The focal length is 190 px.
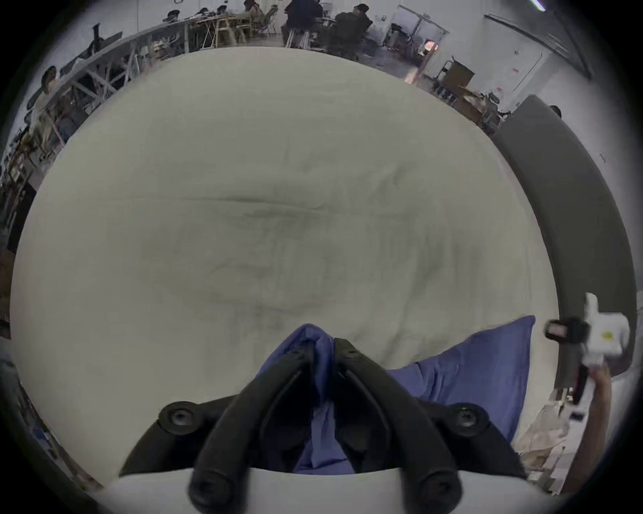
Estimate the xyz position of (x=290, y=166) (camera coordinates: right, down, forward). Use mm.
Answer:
(-41, -116, 225)

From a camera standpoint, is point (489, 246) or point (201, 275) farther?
point (489, 246)

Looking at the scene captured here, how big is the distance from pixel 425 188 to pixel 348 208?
164 millimetres

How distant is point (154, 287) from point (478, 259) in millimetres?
452

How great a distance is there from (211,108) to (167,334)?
1.214 ft

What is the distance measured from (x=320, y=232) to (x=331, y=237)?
1.3 cm

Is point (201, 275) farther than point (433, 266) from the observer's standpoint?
No

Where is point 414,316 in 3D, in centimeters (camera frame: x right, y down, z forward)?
(10.5, 6.7, 19.4)

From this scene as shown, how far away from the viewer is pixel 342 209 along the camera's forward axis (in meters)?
0.22

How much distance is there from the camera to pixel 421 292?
0.679 feet

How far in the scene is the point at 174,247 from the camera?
0.16 m

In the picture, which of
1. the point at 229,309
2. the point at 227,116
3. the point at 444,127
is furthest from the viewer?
the point at 444,127

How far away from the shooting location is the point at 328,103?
312 millimetres

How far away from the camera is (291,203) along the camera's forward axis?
8.12 inches

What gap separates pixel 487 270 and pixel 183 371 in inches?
17.81

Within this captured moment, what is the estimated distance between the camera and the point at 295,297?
0.568ft

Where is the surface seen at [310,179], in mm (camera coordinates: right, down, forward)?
(-14, -98, 224)

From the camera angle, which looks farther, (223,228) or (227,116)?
(227,116)

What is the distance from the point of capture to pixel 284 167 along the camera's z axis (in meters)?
0.22

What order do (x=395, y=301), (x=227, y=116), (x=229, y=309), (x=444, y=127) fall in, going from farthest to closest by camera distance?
(x=444, y=127) > (x=227, y=116) > (x=395, y=301) > (x=229, y=309)

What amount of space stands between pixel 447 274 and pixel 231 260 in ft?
0.87

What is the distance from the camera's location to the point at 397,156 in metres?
0.29

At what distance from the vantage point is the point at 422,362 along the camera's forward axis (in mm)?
182
